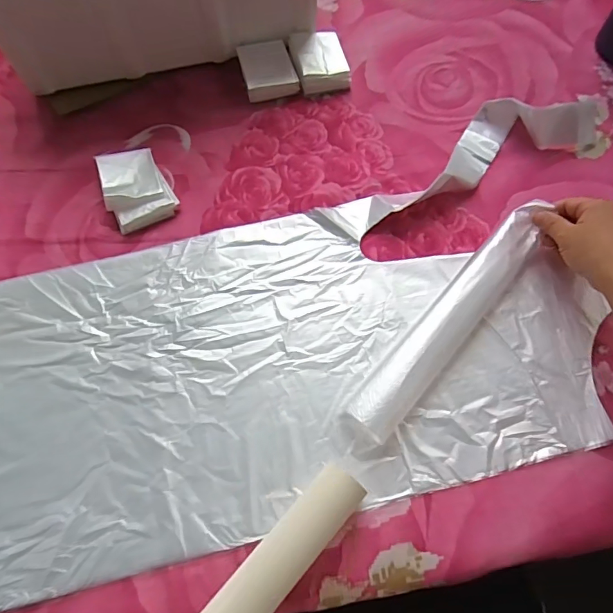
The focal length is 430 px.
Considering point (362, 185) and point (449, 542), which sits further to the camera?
point (362, 185)

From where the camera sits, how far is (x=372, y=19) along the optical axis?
2.026 feet

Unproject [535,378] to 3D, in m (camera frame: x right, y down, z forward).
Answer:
(0.217, 0.068, 0.410)

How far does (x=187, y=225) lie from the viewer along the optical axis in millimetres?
493

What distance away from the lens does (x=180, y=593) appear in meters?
0.356

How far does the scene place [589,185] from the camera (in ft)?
1.631

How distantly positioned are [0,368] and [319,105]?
1.556 ft

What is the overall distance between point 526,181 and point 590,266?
16.4 cm

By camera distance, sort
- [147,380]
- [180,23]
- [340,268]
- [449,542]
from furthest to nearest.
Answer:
[180,23]
[340,268]
[147,380]
[449,542]

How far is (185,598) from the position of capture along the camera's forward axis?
356mm

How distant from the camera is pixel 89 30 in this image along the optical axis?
1.764 ft

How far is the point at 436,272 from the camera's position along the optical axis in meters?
0.458

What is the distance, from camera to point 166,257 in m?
0.476

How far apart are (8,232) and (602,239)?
0.612 m

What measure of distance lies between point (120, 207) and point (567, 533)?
530 millimetres

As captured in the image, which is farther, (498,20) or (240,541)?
(498,20)

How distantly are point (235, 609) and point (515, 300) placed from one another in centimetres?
37.1

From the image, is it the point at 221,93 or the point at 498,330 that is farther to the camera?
the point at 221,93

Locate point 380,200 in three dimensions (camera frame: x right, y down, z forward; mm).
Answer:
(85, -121, 494)

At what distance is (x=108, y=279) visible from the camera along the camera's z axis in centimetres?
46.8

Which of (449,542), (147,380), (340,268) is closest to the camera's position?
(449,542)

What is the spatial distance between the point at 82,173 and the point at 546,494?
59.5cm

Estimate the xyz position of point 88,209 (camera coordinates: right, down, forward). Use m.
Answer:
(-0.253, -0.112, 0.504)
